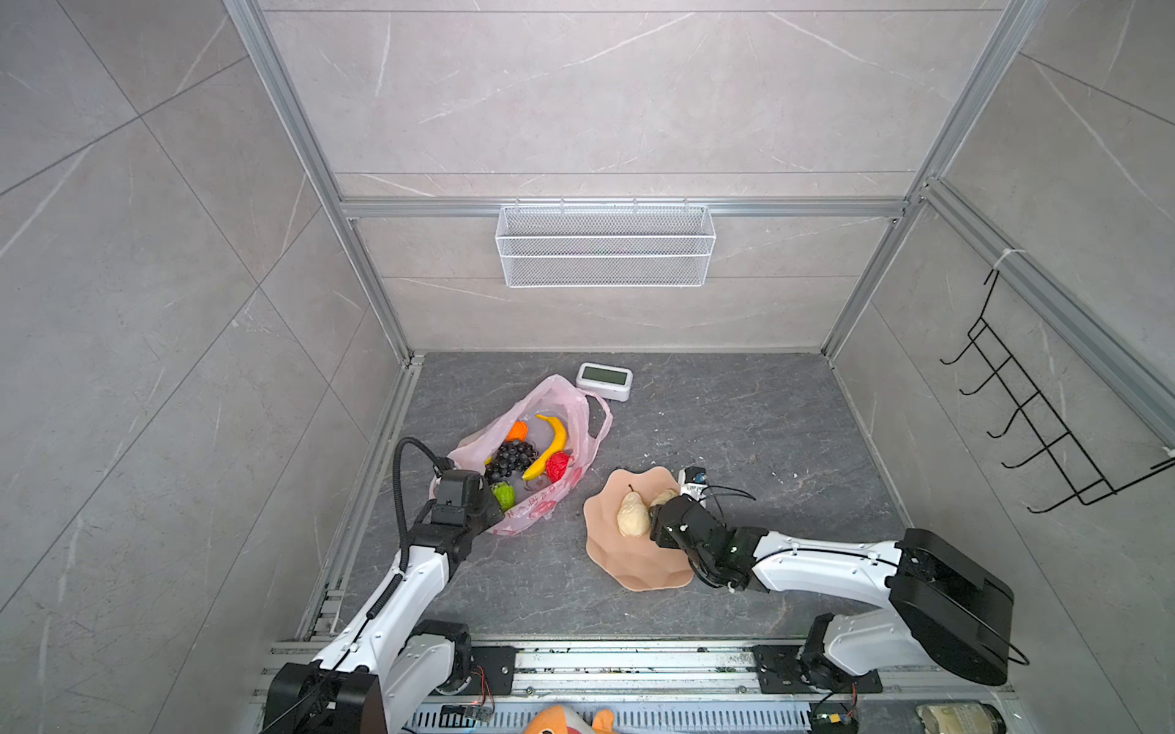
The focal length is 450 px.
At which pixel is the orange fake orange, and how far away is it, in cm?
(519, 432), 100.6 cm
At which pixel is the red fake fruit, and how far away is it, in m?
(555, 463), 0.933 m
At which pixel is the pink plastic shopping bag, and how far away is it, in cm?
(584, 419), 94.8 cm
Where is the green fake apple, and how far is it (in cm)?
(505, 493), 89.4 cm
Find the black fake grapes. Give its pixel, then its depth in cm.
(511, 457), 96.0 cm
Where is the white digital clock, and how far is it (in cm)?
(612, 383), 110.6 cm
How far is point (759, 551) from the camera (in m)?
0.60
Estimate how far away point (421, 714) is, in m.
0.72
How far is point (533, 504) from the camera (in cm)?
84.9
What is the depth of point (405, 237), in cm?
100.9
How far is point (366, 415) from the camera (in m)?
1.09
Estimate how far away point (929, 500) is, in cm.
92.8
